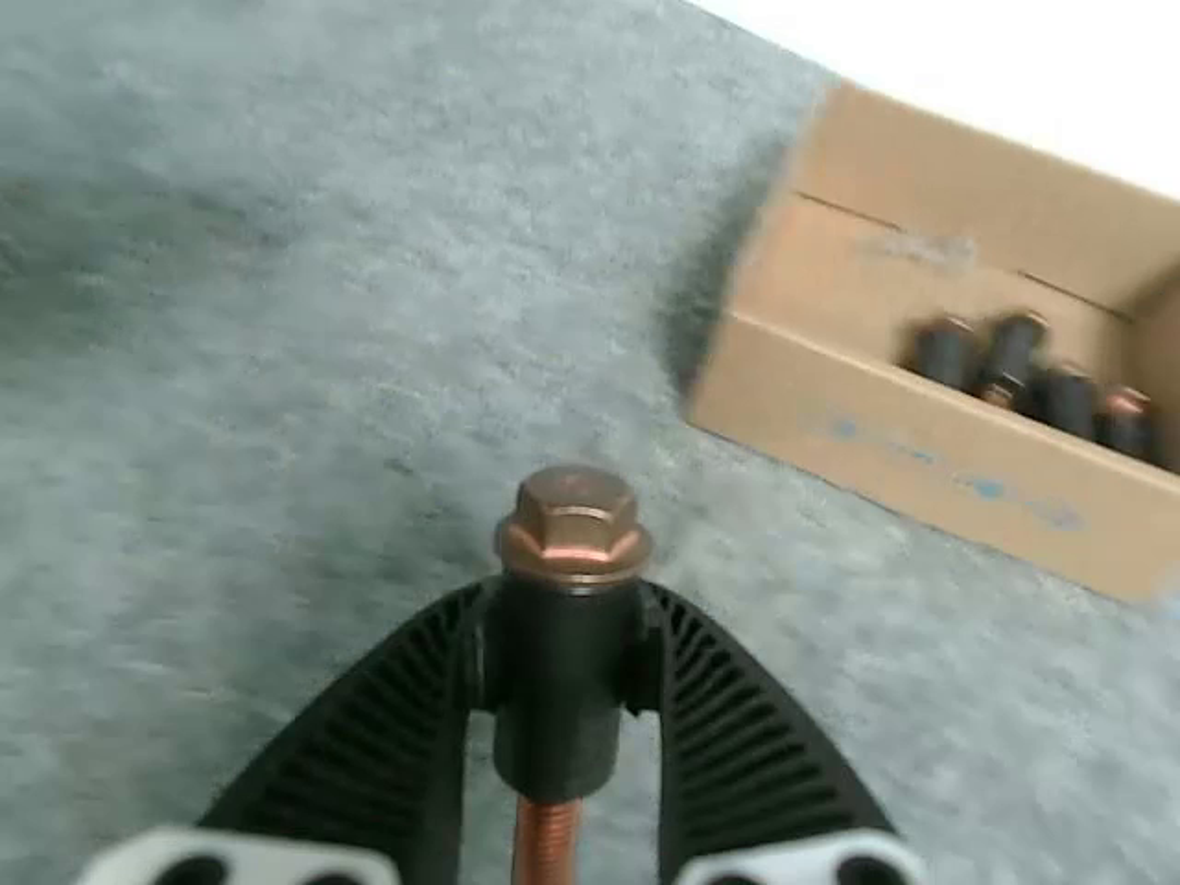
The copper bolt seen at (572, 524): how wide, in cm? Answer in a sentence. In reality, the copper bolt seen at (572, 524) is 2 cm wide.
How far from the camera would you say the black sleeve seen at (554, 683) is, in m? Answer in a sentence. The depth of the black sleeve seen at (554, 683) is 0.11 m.
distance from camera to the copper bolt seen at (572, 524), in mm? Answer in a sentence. Along the camera's viewing axis, the copper bolt seen at (572, 524) is 107 mm out.
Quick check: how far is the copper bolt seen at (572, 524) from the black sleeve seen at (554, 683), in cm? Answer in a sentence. The Euclidean distance from the copper bolt seen at (572, 524) to the black sleeve seen at (554, 683) measures 2 cm.
